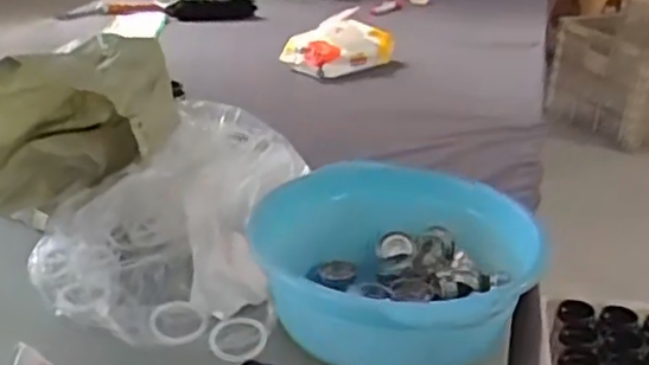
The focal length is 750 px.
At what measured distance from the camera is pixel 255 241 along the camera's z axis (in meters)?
0.83

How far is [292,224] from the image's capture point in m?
0.84

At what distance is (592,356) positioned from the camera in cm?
121.7

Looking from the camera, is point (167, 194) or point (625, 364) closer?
point (167, 194)

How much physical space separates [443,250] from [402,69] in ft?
2.54

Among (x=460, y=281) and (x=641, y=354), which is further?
(x=641, y=354)

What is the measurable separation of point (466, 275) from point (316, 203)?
17.8cm

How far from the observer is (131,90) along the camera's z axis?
0.80 metres

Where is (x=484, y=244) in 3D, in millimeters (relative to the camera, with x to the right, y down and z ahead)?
(181, 71, 865)

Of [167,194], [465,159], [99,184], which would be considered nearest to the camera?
[99,184]

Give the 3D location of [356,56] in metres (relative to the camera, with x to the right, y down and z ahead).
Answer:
(0.063, -0.252, 1.528)

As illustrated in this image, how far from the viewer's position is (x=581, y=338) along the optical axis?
126.0 centimetres

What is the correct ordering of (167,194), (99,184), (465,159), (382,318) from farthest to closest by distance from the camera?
(465,159), (167,194), (99,184), (382,318)

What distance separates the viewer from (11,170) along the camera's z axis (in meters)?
0.77

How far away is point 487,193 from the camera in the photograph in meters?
0.84

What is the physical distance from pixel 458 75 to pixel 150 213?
0.94 meters

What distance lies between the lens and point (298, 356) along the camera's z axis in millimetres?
736

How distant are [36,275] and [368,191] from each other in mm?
386

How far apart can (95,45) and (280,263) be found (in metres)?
0.33

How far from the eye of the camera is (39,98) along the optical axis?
0.82 metres

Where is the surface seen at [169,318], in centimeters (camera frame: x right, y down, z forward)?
(-16.3, 14.2, 77.7)

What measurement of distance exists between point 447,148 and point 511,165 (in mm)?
112
